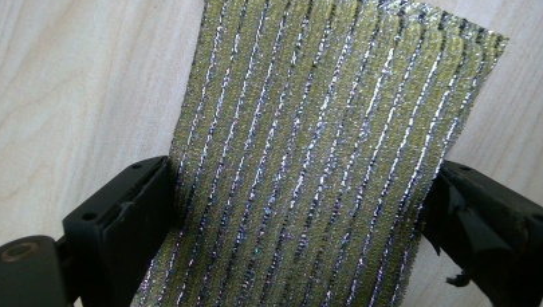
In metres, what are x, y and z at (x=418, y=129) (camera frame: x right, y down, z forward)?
(0.040, -0.006, 0.078)

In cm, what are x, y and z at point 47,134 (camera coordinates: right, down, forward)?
(-8.9, -0.7, 11.4)

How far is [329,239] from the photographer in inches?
3.28

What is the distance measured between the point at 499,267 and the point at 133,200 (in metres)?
0.083

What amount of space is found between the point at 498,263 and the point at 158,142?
0.350 ft

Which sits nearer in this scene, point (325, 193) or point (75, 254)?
point (75, 254)

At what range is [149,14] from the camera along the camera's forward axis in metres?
0.109

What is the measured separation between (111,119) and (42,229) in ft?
0.178

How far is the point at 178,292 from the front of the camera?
91 mm

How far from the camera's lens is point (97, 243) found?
0.059m

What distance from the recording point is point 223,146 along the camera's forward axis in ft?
0.283

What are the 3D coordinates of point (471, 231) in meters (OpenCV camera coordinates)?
(0.047, 0.018, 0.068)

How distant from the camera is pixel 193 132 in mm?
87

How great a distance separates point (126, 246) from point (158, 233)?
1.6cm

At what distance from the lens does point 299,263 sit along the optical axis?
0.279ft

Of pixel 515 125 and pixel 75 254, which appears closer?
pixel 75 254

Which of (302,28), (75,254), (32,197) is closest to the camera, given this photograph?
(75,254)

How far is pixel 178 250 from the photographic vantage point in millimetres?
90

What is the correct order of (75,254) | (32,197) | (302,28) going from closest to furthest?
(75,254) < (302,28) < (32,197)

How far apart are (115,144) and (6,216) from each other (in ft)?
0.187

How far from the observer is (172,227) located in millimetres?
91

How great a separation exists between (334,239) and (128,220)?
0.055 meters
